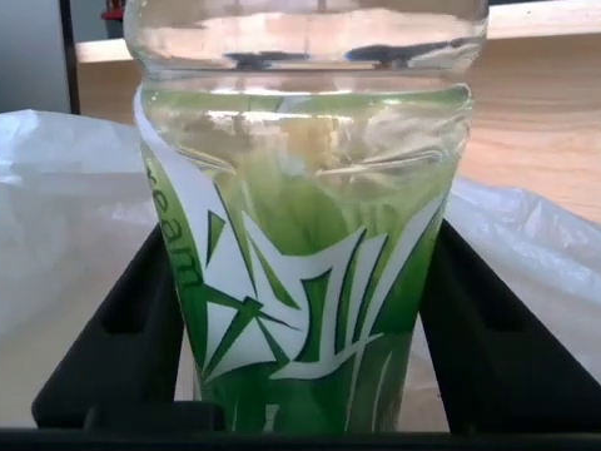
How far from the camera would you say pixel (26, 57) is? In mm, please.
Maybe 364 mm.
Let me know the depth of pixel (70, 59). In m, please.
Depth: 0.364 m.
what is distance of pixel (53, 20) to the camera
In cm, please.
Pixel (53, 20) sits about 35.2 cm away.
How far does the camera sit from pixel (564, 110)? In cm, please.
The depth is 36.6 cm.
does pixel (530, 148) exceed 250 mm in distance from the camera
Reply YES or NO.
YES
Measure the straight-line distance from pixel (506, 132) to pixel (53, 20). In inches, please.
They're about 16.9 in apart.
